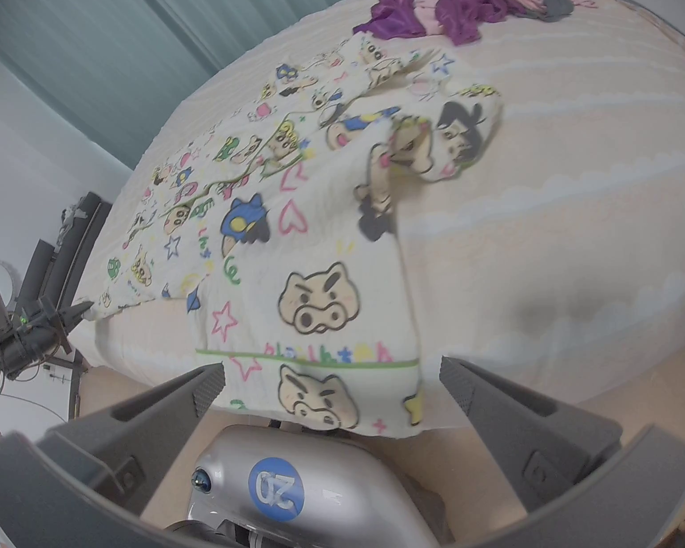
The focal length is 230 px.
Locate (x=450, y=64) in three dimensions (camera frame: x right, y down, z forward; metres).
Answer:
(0.103, -0.186, 0.149)

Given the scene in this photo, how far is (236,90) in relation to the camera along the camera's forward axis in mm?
455

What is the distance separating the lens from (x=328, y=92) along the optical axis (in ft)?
0.707

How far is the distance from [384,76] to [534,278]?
8.46 inches

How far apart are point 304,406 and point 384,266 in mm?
95

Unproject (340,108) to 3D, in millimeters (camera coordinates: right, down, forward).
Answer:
(0, -164, 195)

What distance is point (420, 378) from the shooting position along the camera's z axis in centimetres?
10.7

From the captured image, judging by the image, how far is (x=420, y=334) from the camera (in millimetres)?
108

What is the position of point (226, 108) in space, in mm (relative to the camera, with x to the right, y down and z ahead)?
(-261, -373, 404)

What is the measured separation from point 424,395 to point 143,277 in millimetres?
314

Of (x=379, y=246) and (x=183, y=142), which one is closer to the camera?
(x=379, y=246)

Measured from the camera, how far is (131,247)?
11.79 inches

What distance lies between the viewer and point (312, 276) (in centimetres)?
13.5

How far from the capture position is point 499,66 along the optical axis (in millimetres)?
148

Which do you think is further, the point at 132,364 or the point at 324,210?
the point at 132,364

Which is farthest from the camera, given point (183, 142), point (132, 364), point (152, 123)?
point (152, 123)

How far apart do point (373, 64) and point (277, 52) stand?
22.70 inches

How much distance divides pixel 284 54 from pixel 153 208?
0.515m

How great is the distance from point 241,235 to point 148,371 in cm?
21.9

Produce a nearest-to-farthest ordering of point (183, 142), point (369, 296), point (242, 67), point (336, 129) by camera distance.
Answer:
point (369, 296) → point (336, 129) → point (183, 142) → point (242, 67)

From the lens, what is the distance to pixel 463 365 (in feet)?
0.274

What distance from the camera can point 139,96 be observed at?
104.2cm
